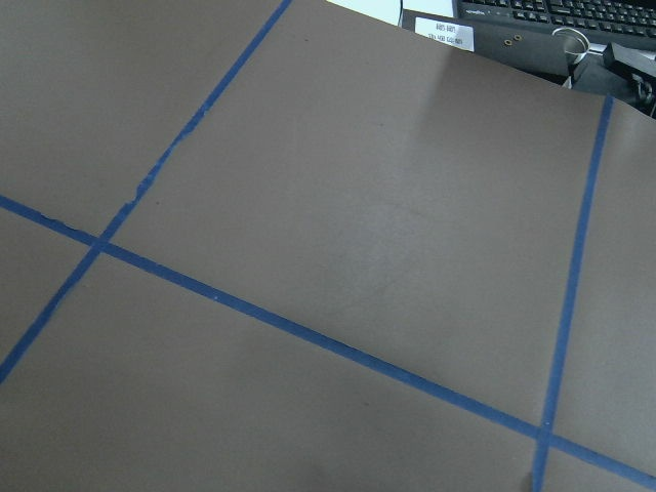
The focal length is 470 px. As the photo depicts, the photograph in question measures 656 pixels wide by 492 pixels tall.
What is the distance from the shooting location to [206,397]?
0.38 metres

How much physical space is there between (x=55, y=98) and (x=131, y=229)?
0.583ft

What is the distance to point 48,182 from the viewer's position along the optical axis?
1.454 ft

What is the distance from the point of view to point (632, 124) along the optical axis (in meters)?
0.57

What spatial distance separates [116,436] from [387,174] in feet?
1.11

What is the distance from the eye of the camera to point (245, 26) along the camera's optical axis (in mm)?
565

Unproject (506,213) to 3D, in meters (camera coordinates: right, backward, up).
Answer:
(0.183, -0.489, 0.032)

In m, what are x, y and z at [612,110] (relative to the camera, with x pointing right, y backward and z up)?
(0.344, -0.575, 0.163)

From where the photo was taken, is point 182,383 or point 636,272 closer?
point 182,383

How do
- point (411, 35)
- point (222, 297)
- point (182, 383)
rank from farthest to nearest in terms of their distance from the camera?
point (411, 35)
point (222, 297)
point (182, 383)

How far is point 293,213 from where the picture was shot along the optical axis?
1.508ft

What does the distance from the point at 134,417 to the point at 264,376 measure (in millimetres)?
103

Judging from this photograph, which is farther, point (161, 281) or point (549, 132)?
point (549, 132)

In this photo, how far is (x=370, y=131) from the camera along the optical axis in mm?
515

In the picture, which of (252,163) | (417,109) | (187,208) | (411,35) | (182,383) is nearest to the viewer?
(182,383)

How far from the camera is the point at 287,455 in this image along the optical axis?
14.36 inches

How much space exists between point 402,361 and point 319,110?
283 mm

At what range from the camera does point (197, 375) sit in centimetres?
38.3

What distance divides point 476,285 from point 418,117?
204 millimetres

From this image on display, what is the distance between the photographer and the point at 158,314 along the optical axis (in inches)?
15.77

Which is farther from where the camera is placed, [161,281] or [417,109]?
[417,109]

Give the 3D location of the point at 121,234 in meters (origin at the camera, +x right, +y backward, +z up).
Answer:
(-0.188, -0.429, 0.009)

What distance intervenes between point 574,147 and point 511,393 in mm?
300
